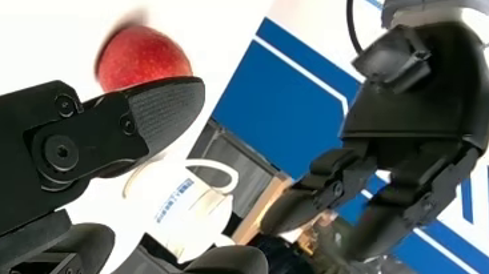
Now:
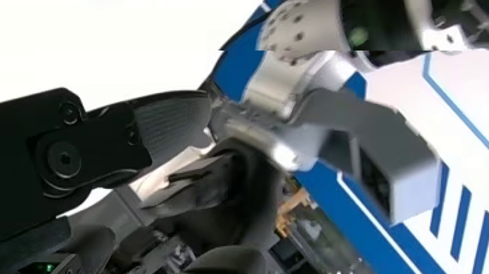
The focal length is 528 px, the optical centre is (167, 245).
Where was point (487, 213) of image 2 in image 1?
out of view
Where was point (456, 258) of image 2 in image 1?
out of view
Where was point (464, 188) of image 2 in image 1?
out of view
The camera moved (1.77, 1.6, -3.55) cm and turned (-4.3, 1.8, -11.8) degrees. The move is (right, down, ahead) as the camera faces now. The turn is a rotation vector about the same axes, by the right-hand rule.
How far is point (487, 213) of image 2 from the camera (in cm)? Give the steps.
Match in image 1: out of view, so can't triangulate
Estimated depth ≈ 102.6 cm
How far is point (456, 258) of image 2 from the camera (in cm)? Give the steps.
Match in image 1: out of view, so can't triangulate
Estimated depth ≈ 109.1 cm
